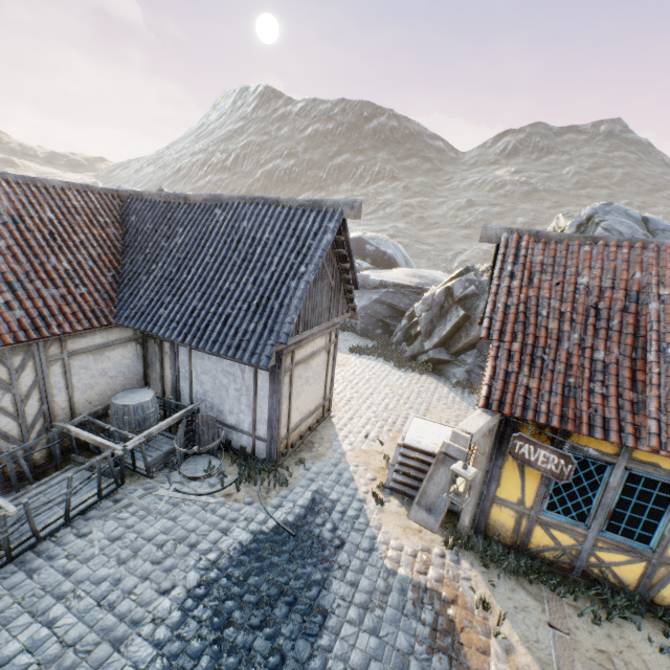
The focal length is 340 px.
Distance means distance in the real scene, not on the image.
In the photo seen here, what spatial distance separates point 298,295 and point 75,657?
19.7ft

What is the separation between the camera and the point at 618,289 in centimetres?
582

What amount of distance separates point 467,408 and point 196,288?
31.3 ft

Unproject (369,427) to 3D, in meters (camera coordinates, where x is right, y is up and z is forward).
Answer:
(1.01, -2.76, 9.99)

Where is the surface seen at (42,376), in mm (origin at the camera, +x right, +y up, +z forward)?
(-5899, -834, 6754)

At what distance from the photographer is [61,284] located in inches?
289

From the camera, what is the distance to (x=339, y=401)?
11.4 meters

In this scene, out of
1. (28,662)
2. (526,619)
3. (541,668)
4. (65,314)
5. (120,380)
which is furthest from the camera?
(120,380)

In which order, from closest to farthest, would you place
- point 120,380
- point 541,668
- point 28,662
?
1. point 28,662
2. point 541,668
3. point 120,380

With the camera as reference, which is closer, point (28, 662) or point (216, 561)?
point (28, 662)

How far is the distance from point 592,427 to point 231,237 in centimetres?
784

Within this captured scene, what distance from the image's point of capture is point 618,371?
5328mm

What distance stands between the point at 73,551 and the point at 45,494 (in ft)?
5.25

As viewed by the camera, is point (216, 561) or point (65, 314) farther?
point (65, 314)

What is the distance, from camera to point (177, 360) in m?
8.45

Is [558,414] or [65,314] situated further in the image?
[65,314]

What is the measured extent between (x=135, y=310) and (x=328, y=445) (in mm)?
5782

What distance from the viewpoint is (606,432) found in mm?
4914

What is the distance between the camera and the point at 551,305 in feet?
19.7

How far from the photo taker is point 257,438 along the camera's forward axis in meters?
7.91

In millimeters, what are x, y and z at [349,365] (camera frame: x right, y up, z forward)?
(613, -1339, 14523)

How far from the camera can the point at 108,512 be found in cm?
631

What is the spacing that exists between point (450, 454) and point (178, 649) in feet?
19.1
